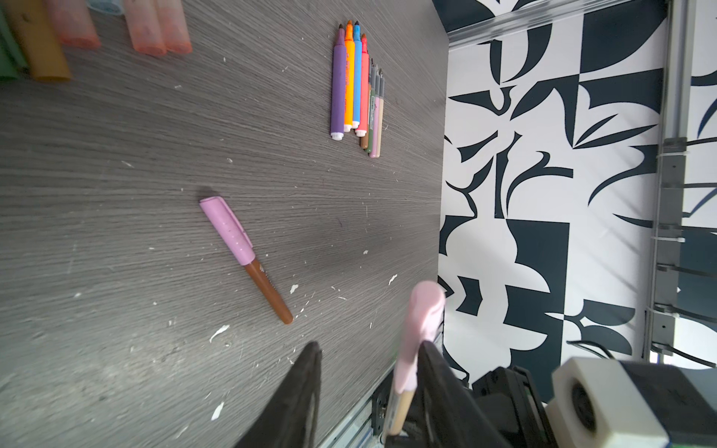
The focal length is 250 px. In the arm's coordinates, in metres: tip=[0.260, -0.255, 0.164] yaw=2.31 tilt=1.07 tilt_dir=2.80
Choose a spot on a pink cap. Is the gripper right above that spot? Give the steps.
Pink cap: pixel (215, 207)
Where the gripper would land: (177, 287)
Offset right in the image ≈ 0.020 m
Offset up in the image ≈ 0.051 m
Image right, in the arm's axes = (cos(yaw), sin(yaw)) = (cos(2.31), sin(2.31)) = (-0.674, 0.739)
Image up, in the arm's axes = (-sin(yaw), cos(yaw)) = (-0.739, -0.674)
Move = offset right · image right + offset up · image up = 0.020 · (-0.674, 0.739) + 0.051 · (-0.739, -0.674) = (-0.051, -0.020) m
Target = tip + move = (0.260, -0.255) + (-0.051, -0.020) = (0.209, -0.275) m
Distance to move = √((-0.051)² + (-0.020)²) = 0.055 m
Lined up (within 0.02 m)? 0.055 ≥ 0.02, so no
